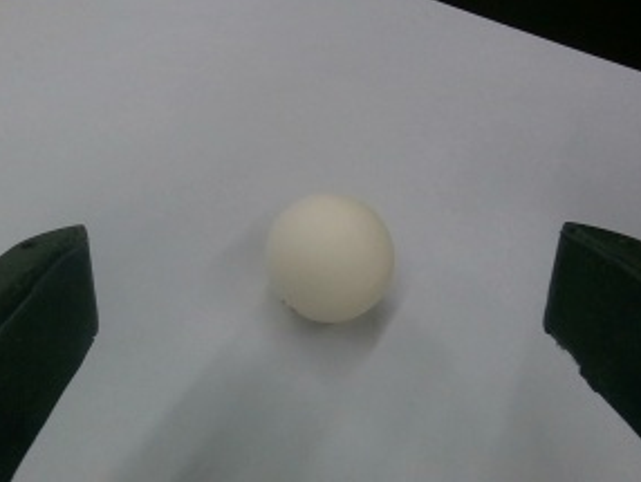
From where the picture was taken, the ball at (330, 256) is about 13.6 centimetres away.
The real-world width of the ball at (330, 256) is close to 3.7 centimetres.
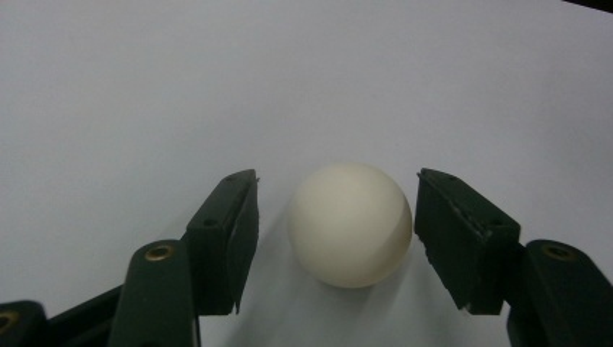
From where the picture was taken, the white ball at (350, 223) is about 8.7 centimetres away.
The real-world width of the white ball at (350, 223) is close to 3.5 centimetres.
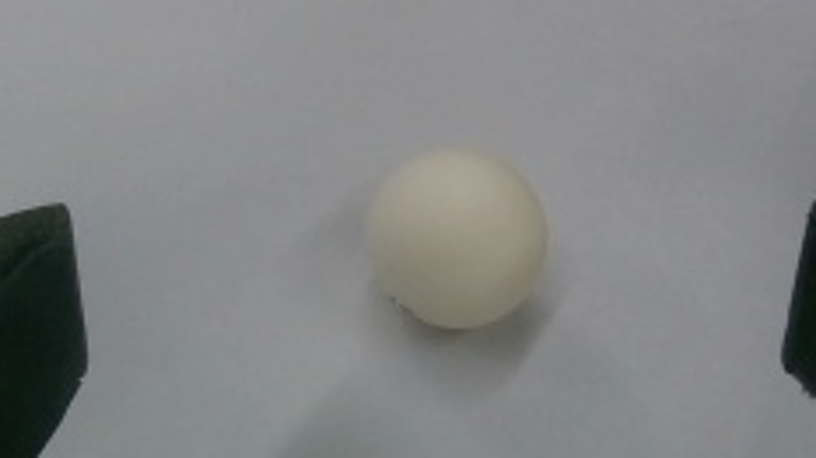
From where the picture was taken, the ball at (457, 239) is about 15.4 centimetres away.
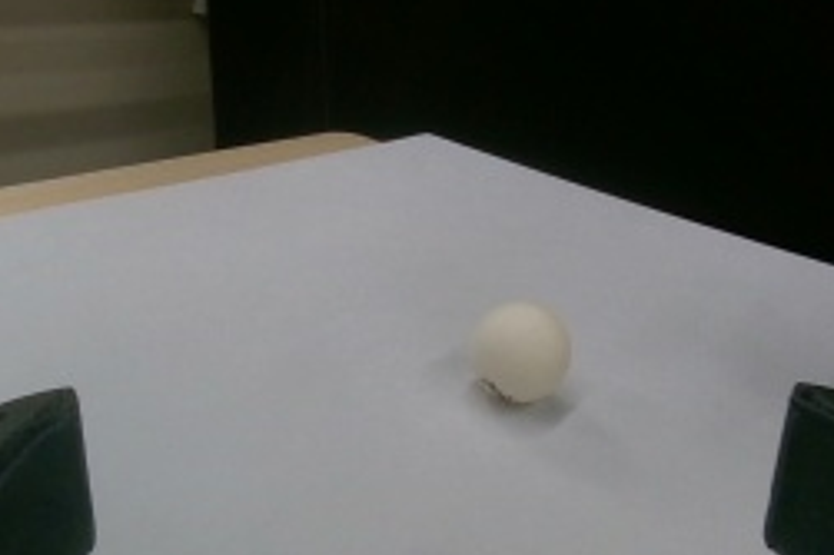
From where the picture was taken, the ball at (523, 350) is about 27.3 centimetres away.
